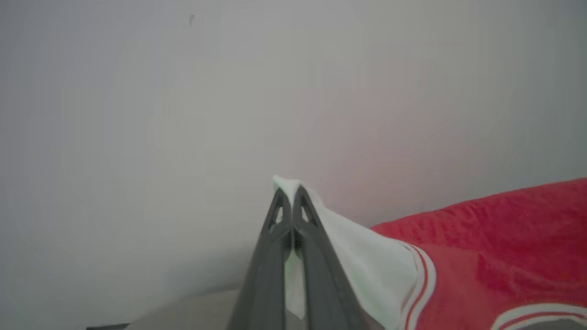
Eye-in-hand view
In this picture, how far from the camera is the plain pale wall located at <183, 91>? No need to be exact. 320 millimetres
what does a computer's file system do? It organizes how files are stored and found on a drive.
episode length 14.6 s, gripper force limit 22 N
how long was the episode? The episode was 14.6 s long.
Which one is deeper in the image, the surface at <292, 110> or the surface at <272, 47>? The surface at <292, 110>
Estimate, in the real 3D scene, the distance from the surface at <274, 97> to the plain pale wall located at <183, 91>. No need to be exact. 131 millimetres
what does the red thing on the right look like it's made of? It looks like soft fabric.
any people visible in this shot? No, nobody in view
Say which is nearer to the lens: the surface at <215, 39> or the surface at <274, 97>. The surface at <215, 39>
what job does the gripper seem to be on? Picking up or handling cloth
